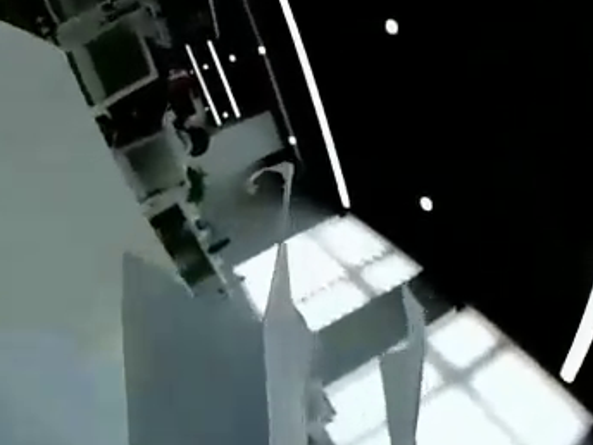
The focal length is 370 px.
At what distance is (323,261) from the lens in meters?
4.397

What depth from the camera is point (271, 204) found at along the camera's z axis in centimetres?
610.9

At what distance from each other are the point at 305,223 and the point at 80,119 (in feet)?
15.525

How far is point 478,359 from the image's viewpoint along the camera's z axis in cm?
265.8

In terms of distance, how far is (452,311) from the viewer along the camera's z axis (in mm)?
3193

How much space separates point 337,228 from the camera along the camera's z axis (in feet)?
16.225

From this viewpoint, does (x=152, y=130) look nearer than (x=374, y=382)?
Yes

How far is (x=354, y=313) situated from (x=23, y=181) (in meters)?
3.505

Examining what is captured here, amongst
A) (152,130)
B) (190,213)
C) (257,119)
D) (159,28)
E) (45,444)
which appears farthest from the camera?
(257,119)

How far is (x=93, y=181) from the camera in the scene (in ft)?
1.692

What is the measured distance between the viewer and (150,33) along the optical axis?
2342 millimetres

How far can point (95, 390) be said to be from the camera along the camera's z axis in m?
0.216

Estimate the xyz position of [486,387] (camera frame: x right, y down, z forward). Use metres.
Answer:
(1.559, 1.249, 2.415)

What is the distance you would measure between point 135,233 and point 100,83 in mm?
1542

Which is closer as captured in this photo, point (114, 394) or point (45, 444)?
point (45, 444)

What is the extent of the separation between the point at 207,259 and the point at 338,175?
2004 mm

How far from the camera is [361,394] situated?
8.883 feet

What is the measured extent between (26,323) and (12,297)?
0.019 m

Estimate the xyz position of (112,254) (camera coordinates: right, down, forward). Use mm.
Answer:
(-248, 34, 447)

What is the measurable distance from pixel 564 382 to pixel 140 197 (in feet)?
11.594

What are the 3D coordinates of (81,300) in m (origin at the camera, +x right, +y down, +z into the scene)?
(-0.193, 0.062, 0.280)

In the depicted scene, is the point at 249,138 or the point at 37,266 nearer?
the point at 37,266

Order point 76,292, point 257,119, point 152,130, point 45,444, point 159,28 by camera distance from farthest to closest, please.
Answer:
point 257,119
point 159,28
point 152,130
point 76,292
point 45,444
